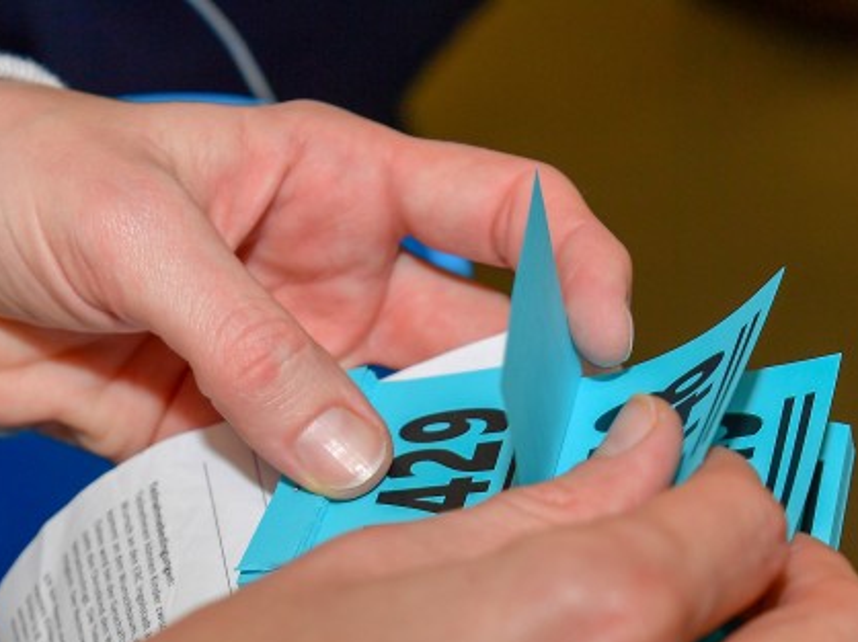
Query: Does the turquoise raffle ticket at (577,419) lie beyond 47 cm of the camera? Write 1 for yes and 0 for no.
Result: 0
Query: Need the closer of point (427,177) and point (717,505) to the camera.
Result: point (717,505)
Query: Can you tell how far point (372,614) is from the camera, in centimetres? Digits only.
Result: 25.4
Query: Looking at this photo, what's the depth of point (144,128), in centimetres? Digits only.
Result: 36.2
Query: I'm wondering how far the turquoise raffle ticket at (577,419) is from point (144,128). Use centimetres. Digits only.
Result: 10.0
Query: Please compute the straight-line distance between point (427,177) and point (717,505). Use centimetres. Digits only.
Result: 13.0
